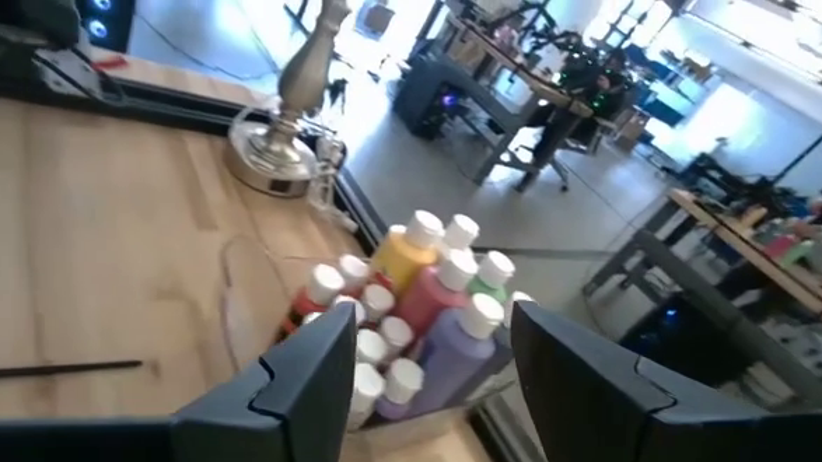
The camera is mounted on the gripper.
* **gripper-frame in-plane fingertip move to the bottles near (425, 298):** Right 1 centimetre / down 12 centimetres.
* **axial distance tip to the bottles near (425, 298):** 24 centimetres.
